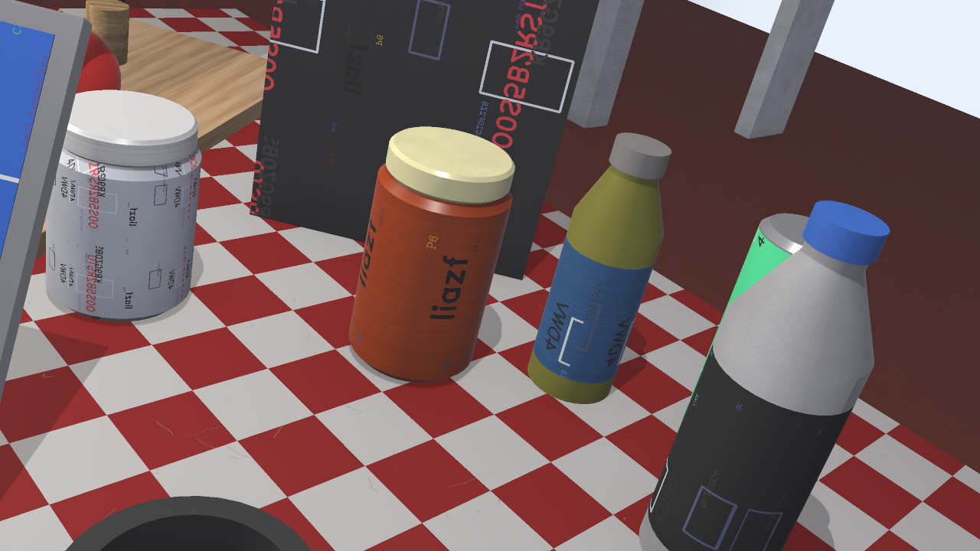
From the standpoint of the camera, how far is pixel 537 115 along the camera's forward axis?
609mm

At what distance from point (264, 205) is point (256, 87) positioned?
0.217 m

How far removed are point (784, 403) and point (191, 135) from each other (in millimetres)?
319

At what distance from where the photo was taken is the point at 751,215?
2.671 m

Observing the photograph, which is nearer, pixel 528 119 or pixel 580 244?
pixel 580 244

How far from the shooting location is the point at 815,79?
435.8cm

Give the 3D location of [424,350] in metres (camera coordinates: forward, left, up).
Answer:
(0.515, 0.035, -0.041)

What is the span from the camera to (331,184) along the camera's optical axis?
64.4 cm

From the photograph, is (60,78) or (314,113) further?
(314,113)

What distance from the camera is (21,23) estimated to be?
14.08 inches

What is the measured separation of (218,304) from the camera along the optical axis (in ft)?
1.825

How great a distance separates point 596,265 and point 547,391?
0.087 m

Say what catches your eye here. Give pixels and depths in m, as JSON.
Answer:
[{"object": "cylinder", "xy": [110, 24], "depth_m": 0.782}, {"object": "bottle", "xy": [772, 395], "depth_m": 0.385}]

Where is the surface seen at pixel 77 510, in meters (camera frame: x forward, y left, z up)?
(0.400, 0.172, -0.098)

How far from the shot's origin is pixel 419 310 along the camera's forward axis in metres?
0.502

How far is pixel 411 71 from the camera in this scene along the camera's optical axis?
60.3cm

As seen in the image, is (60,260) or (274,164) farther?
(274,164)

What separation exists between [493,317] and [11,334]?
12.17 inches
